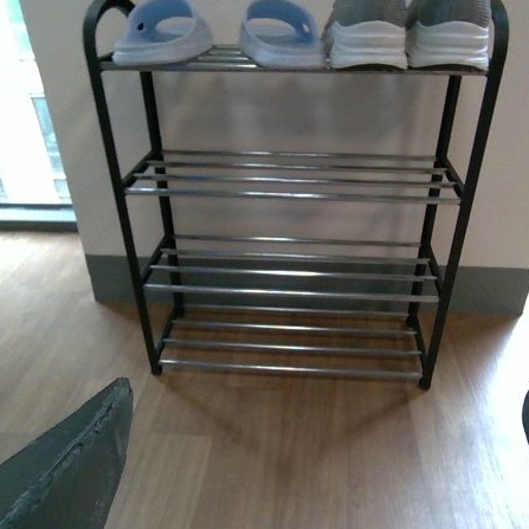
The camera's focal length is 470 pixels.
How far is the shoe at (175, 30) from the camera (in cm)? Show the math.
True size ≈ 9.7 cm
Endpoints: (127, 32), (209, 29)
Size in the image = √((209 − 127)² + (32 − 29)²) = 82 px
Depth = focal length × true size ÷ size in the image = 470 × 9.7 ÷ 82 = 55.6 cm
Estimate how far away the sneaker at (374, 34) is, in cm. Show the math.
True size ≈ 9.3 cm
Endpoints: (323, 34), (405, 34)
Size in the image = 405 − 323 = 82 px
Depth = focal length × true size ÷ size in the image = 470 × 9.3 ÷ 82 = 53.3 cm
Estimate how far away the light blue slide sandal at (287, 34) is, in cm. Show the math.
True size ≈ 9.2 cm
Endpoints: (240, 34), (316, 34)
Size in the image = 316 − 240 = 76 px
Depth = focal length × true size ÷ size in the image = 470 × 9.2 ÷ 76 = 56.9 cm
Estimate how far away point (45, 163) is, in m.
1.30
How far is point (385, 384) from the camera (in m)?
0.82
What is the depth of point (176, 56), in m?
0.55
